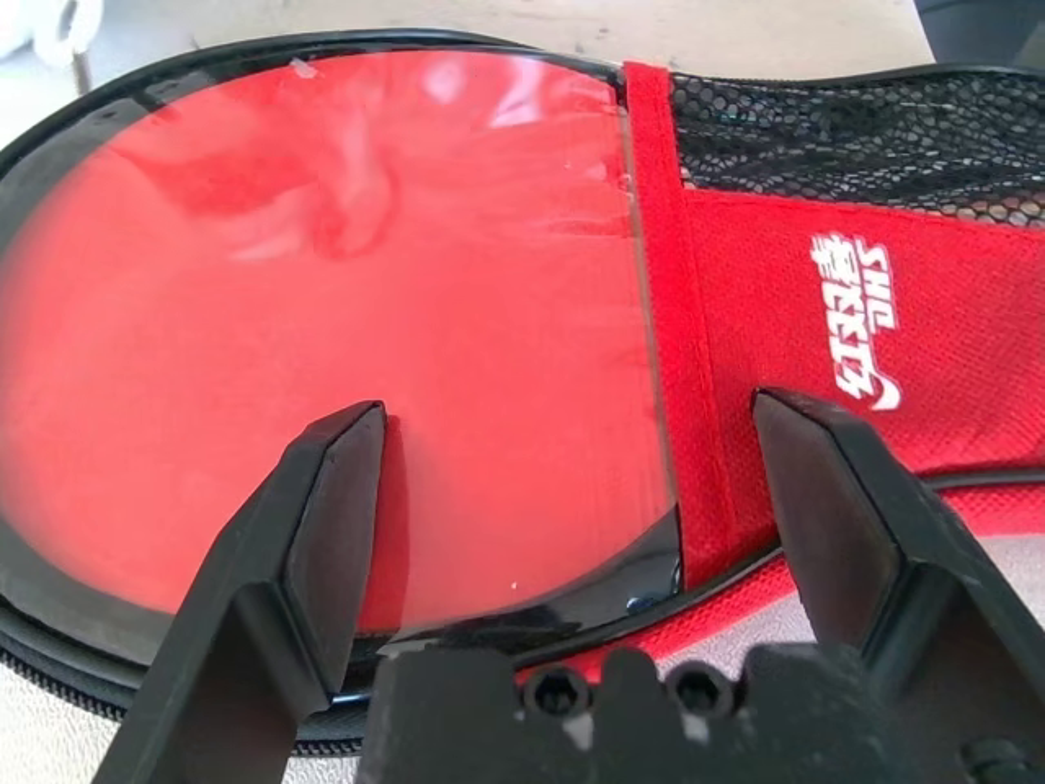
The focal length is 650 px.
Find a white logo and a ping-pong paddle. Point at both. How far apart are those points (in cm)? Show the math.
White logo: pixel (858, 319), depth ≈ 13.8 cm
Ping-pong paddle: pixel (329, 312), depth ≈ 14.3 cm
Gap across the image ≈ 11.4 cm
Depth gap = 14.3 - 13.8 = 0.5 cm
Straight-line distance = √(gap across the image² + depth gap²) = √(11.4² + 0.5²) = 11.4 cm
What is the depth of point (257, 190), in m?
0.16
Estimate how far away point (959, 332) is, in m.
0.14
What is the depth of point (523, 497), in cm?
12.4
